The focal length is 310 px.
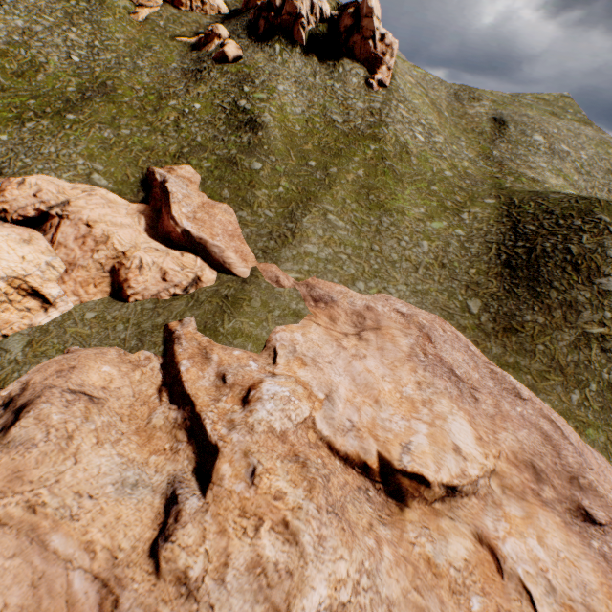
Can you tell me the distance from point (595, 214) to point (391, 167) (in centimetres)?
2046

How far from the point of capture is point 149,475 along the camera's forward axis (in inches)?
580

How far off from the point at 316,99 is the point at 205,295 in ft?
116

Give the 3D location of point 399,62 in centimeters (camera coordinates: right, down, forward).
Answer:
(1840, -4802, 6038)

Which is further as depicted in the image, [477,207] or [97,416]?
[477,207]

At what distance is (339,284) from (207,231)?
40.8 ft

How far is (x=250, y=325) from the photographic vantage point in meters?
22.8

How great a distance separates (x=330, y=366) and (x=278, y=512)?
31.1 feet

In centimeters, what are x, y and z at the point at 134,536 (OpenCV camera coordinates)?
(-685, 922, 1221)

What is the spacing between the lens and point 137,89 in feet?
135

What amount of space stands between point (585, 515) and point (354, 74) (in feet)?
183

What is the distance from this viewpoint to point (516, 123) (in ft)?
173

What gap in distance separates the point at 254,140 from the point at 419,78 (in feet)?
143

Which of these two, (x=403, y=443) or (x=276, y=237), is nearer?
(x=403, y=443)

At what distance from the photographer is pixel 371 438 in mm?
17156

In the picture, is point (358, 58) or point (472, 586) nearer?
point (472, 586)

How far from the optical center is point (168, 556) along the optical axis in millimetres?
11484

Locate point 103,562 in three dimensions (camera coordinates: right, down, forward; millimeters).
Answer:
(-7528, 9557, 11391)

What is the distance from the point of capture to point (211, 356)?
2020 centimetres

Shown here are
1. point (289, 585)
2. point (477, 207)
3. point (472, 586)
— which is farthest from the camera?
point (477, 207)

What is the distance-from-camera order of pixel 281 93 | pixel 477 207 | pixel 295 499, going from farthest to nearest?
pixel 281 93 > pixel 477 207 > pixel 295 499

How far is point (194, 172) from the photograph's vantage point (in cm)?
3397

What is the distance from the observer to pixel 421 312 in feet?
84.3
